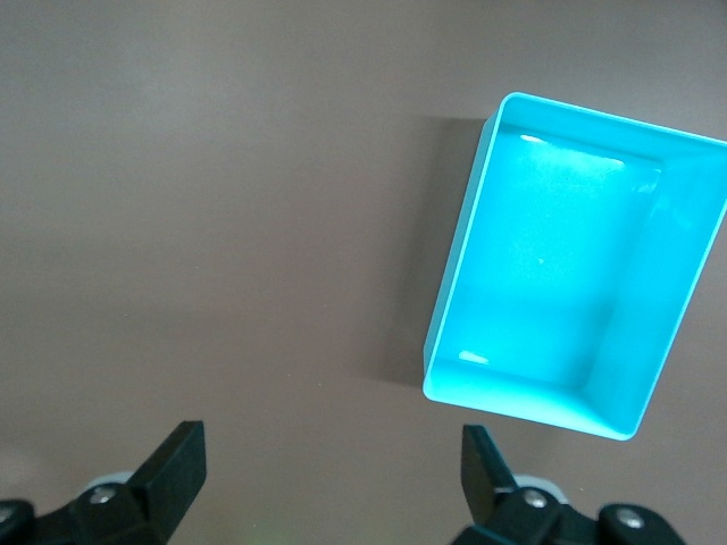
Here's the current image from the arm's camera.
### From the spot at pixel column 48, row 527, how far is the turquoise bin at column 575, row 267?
Approximately 55.5 cm

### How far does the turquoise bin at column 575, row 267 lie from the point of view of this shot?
Approximately 54.1 cm

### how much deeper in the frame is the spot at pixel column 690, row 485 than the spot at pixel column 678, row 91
Approximately 10.8 cm

